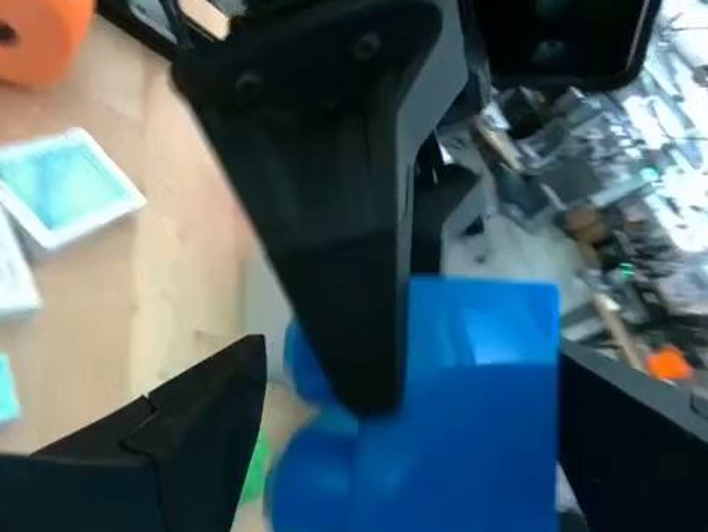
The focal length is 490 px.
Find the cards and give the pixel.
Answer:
(52, 182)

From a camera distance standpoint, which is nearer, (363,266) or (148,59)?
(363,266)

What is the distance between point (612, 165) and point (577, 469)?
388.6cm

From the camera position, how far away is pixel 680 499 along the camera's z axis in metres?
0.063

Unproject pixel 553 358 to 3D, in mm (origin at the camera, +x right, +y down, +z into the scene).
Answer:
(37, 17, 91)

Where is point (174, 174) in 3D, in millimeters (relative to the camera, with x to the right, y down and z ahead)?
(-155, -79, 419)

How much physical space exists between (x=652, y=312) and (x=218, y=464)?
10.918 ft

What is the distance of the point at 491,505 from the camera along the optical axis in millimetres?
94

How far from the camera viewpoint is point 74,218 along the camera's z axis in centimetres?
29.9

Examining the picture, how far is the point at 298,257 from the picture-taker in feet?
0.334

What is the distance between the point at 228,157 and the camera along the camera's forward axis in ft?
0.347

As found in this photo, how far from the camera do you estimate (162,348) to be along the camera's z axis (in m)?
0.325

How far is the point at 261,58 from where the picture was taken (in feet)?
0.303

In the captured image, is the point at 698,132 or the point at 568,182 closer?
the point at 698,132

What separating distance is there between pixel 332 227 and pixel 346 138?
0.064 feet

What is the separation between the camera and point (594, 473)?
8.1 cm

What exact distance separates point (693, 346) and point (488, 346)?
3198mm

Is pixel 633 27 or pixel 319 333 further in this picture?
pixel 633 27
